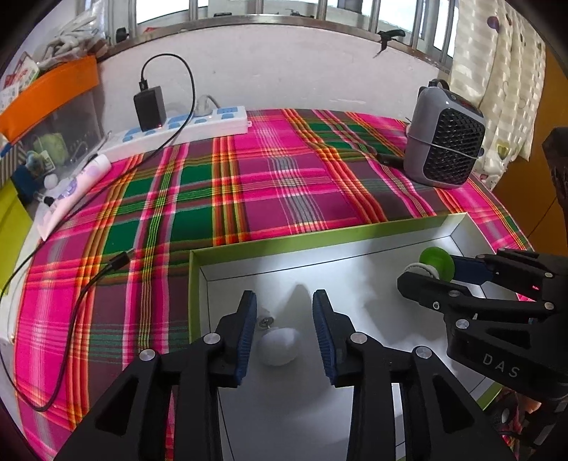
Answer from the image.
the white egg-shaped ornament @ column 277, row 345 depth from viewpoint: 11 centimeters
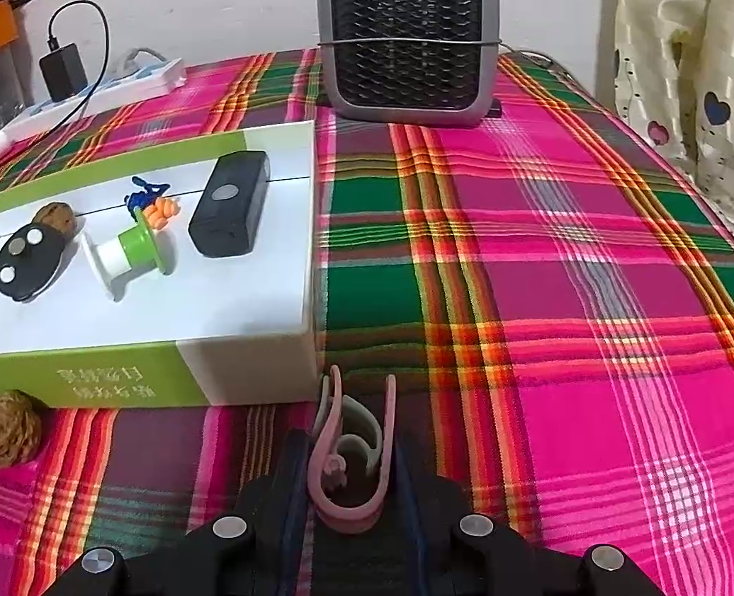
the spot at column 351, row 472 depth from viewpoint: 12 centimeters
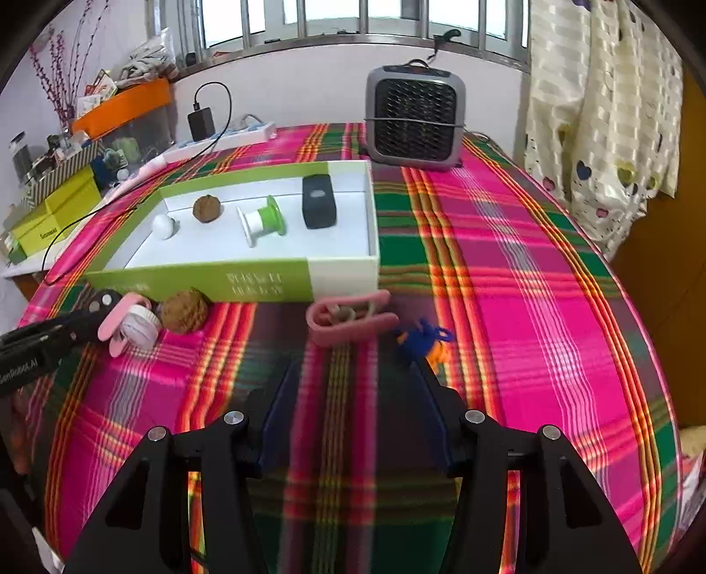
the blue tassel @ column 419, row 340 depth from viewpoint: 13 centimeters
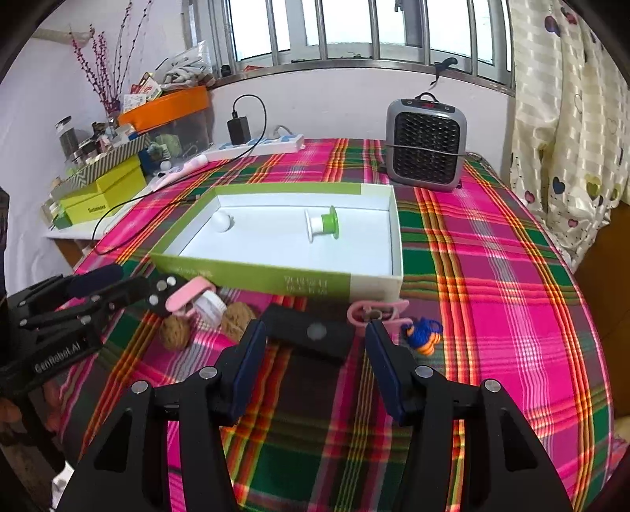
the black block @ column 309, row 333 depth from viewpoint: 15 centimeters
